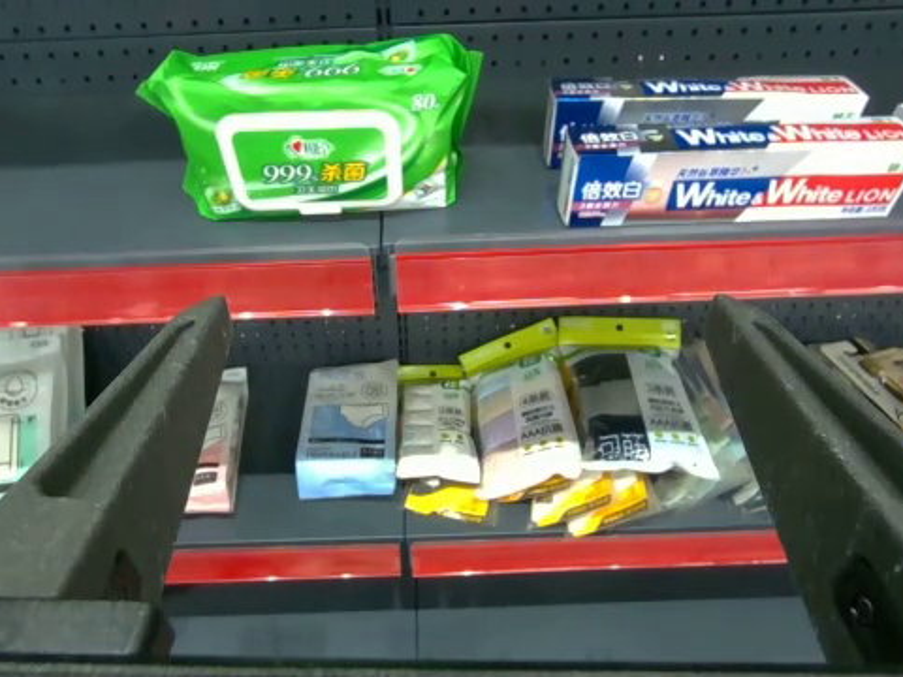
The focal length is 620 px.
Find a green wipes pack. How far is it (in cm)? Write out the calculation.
Location: (320, 125)
Edges: (182, 136), (465, 120)
Apparent size = √((465 - 182)² + (136 - 120)²) = 283 px
Physical size ≈ 18.4 cm
Distance = focal length × physical size / apparent size = 620 × 18.4 / 283 = 40.3 cm
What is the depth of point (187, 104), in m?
0.383
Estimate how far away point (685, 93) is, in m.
0.459
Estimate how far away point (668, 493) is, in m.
0.689
